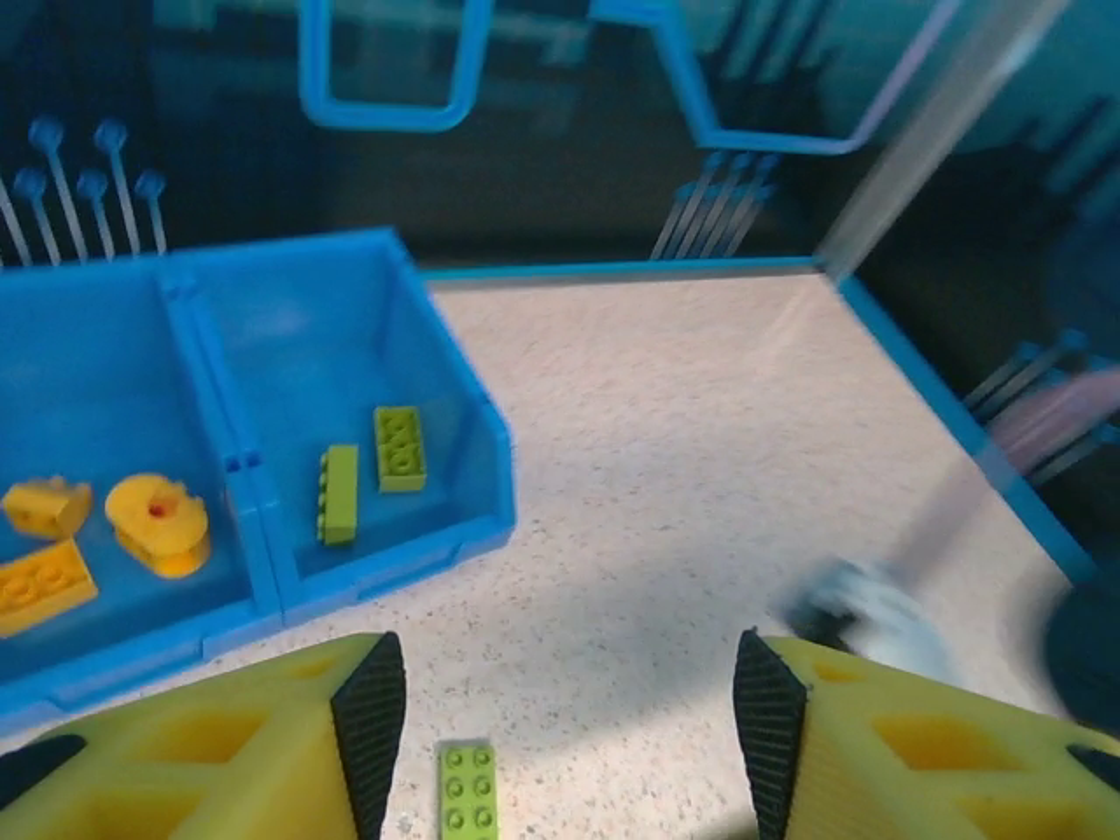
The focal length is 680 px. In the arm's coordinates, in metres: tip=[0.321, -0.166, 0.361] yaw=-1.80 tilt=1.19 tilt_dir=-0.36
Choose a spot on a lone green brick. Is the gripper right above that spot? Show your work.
Lone green brick: at (468, 790)
Going straight down, the gripper lands: below the image
Offset right in the image: about 0.049 m
Offset up in the image: about 0.051 m
Image right, in the arm's axes = (cos(yaw), sin(yaw)) = (cos(-1.80), sin(-1.80)) = (-0.227, -0.974)
Image up, in the arm's axes = (-sin(yaw), cos(yaw)) = (0.974, -0.227)
Move = offset right * image right + offset up * image up = 0.049 * (-0.227, -0.974) + 0.051 * (0.974, -0.227) = (0.039, -0.059) m
New position = tip + move = (0.321, -0.166) + (0.039, -0.059) = (0.360, -0.225) m
Distance to move = sqrt(0.039^2 + (-0.059)^2) = 0.071 m
Lined up (within 0.02 m)? 0.071 >= 0.02, so no
